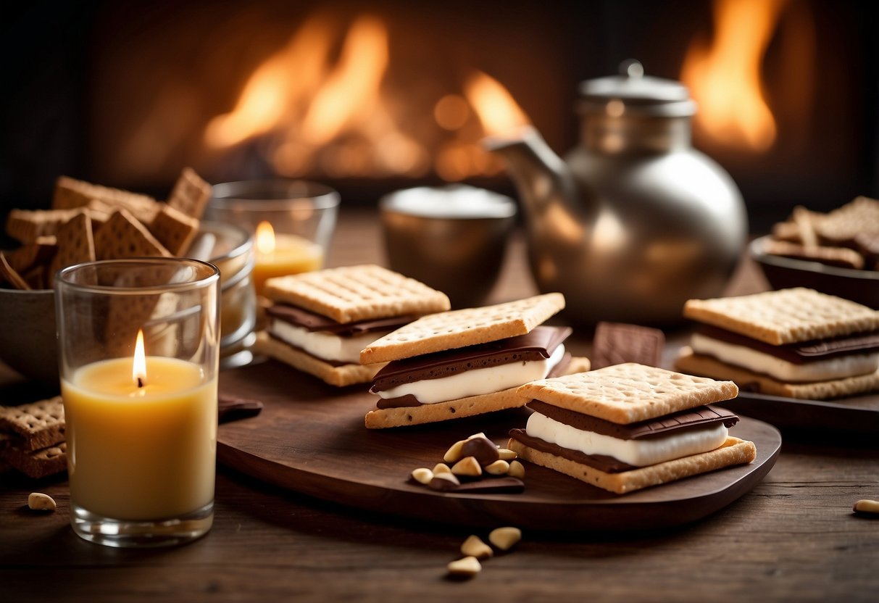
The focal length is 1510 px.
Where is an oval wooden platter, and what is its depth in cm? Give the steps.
Location: (384, 462)
Opposite edges: (222, 427), (745, 493)
Size in pixels = √((745 − 222)² + (493 − 427)²) = 527 px
True size ≈ 18.6 cm
Distance = focal length × true size / size in pixels = 1510 × 18.6 / 527 = 53.3 cm
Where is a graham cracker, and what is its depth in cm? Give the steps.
Location: (643, 474)
Opposite edges: (510, 449), (756, 456)
Size in pixels = √((756 − 510)² + (456 − 449)²) = 246 px
True size ≈ 8.4 cm
Distance = focal length × true size / size in pixels = 1510 × 8.4 / 246 = 51.6 cm
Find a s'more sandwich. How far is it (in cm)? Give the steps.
Location: (628, 427)
Opposite edges: (511, 430), (753, 445)
Size in pixels = √((753 − 511)² + (445 − 430)²) = 242 px
True size ≈ 8.3 cm
Distance = focal length × true size / size in pixels = 1510 × 8.3 / 242 = 51.8 cm
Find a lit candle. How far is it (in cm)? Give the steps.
Location: (141, 436)
Opposite edges: (138, 333), (148, 519)
Size in pixels = √((148 − 138)² + (519 − 333)²) = 186 px
True size ≈ 6.0 cm
Distance = focal length × true size / size in pixels = 1510 × 6.0 / 186 = 48.7 cm
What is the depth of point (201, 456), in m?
0.497
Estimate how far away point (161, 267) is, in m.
0.516
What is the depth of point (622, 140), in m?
0.714
